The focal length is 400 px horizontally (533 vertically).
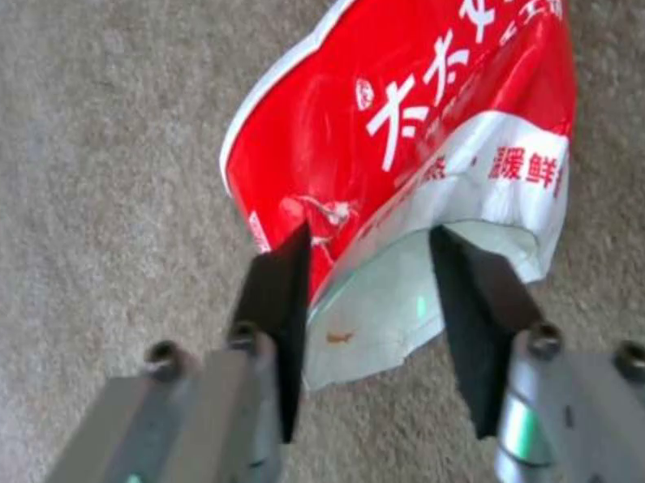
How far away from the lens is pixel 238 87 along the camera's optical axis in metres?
0.214

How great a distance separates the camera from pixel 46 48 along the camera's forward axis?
0.295 meters

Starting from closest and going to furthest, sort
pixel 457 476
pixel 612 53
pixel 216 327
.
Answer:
pixel 612 53 < pixel 457 476 < pixel 216 327

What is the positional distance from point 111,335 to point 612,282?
11.94 inches

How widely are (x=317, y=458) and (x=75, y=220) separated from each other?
223 mm

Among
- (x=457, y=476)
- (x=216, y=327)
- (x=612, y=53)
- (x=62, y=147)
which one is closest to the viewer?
(x=612, y=53)

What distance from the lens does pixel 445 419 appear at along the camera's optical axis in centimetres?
17.6

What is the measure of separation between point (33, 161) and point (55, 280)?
0.236 ft

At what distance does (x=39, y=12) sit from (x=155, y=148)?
0.448 feet

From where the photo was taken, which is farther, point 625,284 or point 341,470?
point 341,470

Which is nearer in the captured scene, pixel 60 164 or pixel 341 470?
pixel 341 470

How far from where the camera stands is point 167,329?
0.260 m

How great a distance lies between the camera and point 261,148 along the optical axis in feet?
0.554

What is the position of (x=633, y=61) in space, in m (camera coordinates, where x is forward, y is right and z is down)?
(0.132, 0.107, -0.046)

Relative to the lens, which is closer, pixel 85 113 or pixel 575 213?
pixel 575 213

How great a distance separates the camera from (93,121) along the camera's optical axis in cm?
27.7

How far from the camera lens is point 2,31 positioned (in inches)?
12.58

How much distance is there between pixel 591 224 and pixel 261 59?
160 mm

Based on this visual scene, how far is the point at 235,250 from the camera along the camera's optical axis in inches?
8.89

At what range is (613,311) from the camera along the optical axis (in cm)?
14.1

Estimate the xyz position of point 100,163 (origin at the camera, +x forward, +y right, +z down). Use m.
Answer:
(0.277, -0.153, -0.040)

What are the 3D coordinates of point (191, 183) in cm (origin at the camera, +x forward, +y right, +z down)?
(23.7, -7.7, -2.5)

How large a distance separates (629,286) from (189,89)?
8.82 inches
